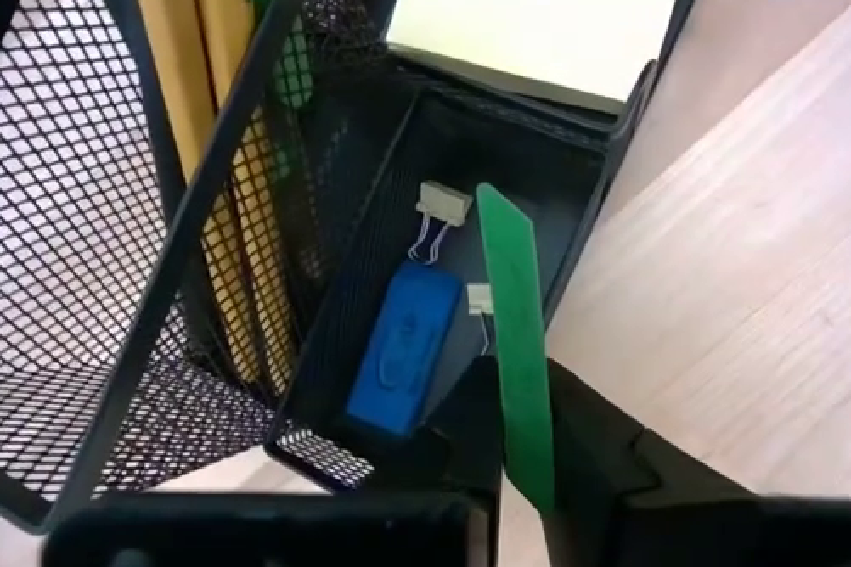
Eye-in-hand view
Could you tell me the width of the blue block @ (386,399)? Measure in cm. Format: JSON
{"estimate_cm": 2.1}
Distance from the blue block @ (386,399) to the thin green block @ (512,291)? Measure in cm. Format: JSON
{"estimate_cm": 9.3}
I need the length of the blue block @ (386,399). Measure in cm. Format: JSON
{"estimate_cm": 5.0}
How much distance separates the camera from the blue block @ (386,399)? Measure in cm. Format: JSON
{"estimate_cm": 16.3}
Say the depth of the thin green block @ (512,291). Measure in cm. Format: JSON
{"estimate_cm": 8.0}
